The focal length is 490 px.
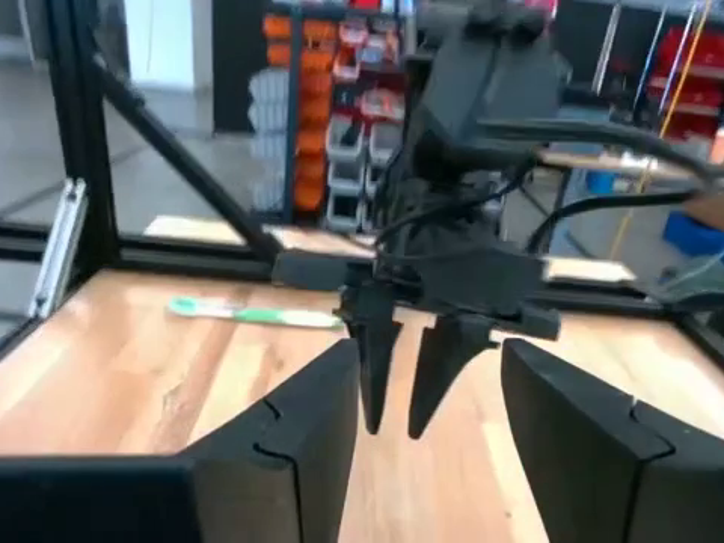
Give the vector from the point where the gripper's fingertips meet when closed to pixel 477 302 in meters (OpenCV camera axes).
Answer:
(0.041, -0.004, 0.127)

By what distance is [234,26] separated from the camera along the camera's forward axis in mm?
3862

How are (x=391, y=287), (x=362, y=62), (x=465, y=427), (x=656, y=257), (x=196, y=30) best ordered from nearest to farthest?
(x=391, y=287), (x=465, y=427), (x=362, y=62), (x=656, y=257), (x=196, y=30)

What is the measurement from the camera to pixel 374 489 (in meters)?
0.349

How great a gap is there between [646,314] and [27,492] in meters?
0.706

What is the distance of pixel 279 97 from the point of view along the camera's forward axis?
248.5 cm

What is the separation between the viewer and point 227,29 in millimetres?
3902

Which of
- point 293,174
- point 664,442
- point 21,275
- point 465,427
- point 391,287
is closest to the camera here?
point 664,442

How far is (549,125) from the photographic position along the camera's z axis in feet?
0.693

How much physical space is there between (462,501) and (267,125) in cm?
248.4

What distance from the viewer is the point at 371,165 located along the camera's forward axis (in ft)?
7.442

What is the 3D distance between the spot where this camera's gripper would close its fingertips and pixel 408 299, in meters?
0.163

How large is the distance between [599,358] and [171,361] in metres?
0.448

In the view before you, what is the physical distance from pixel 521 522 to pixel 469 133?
274 mm

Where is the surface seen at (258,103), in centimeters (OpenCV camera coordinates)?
(-53.1, -86.9, 253.8)

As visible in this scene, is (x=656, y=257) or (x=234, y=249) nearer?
(x=234, y=249)

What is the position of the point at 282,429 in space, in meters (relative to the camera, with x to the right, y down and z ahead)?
(-0.010, 0.021, 0.065)

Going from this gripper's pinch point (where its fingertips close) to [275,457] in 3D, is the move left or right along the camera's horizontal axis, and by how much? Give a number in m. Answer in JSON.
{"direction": "left", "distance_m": 0.025}

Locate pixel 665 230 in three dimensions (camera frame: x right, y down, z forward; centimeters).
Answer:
(221.3, -30.2, 342.6)

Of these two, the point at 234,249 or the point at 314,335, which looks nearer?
the point at 314,335

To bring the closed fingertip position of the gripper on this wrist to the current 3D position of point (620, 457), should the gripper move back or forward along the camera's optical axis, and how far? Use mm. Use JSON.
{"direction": "back", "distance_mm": 48}

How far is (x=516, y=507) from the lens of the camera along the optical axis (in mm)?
344

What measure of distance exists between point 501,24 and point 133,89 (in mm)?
432

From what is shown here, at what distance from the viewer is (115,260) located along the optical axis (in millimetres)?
596

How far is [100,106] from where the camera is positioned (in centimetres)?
51.9

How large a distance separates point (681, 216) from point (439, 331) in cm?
372.1
